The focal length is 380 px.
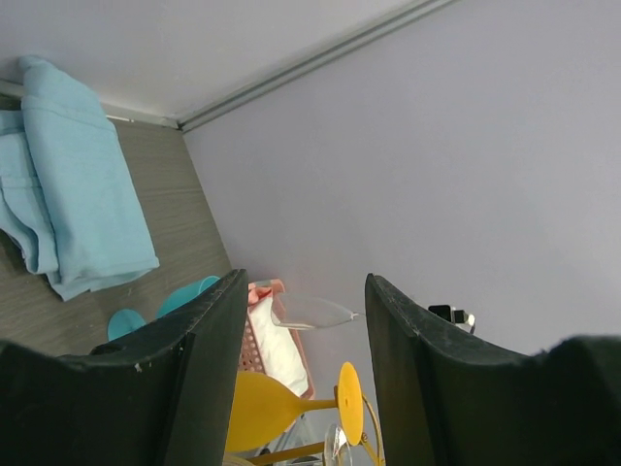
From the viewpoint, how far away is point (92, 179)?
1.738 feet

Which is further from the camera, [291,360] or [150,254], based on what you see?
[291,360]

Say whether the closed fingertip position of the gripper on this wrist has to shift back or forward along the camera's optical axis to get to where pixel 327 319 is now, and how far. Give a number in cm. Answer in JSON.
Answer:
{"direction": "forward", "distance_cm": 40.4}

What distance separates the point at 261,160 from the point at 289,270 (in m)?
0.28

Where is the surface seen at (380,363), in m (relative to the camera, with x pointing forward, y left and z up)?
(0.111, -0.021, -0.038)

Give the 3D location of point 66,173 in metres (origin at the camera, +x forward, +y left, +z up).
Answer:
(0.493, 0.320, 0.081)

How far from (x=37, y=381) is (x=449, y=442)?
62 mm

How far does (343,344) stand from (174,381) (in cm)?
91.6

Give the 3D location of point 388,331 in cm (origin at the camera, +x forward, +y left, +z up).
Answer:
(10.0, -2.1, -2.6)

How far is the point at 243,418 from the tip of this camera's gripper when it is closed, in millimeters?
279

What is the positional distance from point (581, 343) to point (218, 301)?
0.288 ft

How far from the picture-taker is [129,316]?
581 millimetres

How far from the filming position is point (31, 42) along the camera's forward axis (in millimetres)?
489

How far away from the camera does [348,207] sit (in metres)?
0.89

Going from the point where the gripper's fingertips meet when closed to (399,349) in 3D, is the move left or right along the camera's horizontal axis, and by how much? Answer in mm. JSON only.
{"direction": "right", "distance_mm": 23}

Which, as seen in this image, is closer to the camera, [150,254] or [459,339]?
[459,339]

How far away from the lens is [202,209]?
886 millimetres

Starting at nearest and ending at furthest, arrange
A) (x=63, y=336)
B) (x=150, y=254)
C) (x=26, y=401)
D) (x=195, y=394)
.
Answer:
(x=26, y=401)
(x=195, y=394)
(x=63, y=336)
(x=150, y=254)

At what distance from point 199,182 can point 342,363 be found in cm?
56.9

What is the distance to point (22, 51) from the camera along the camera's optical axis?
1.644ft

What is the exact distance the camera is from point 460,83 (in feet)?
2.61

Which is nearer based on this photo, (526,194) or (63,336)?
(63,336)

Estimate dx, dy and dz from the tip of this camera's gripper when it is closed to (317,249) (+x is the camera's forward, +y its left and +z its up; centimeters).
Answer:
(77.4, -1.9, -2.0)

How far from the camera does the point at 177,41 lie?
60.6 centimetres

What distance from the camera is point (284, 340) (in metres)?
0.86

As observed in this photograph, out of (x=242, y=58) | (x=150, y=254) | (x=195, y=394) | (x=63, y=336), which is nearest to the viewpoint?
(x=195, y=394)

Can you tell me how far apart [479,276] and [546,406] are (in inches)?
34.53
